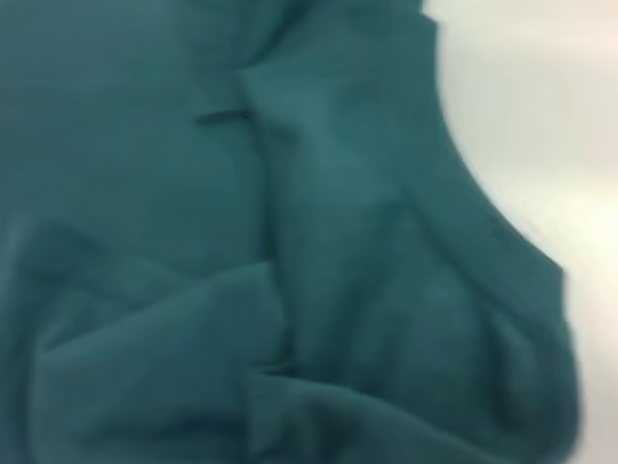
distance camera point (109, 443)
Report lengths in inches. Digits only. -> 11.1
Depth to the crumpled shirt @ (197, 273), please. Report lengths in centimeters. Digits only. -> 32.0
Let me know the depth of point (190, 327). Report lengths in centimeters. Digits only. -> 28.9
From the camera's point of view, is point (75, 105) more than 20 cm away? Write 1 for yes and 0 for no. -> 1
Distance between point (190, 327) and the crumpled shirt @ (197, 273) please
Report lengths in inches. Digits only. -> 1.4
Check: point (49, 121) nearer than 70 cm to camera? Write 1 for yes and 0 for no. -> 1
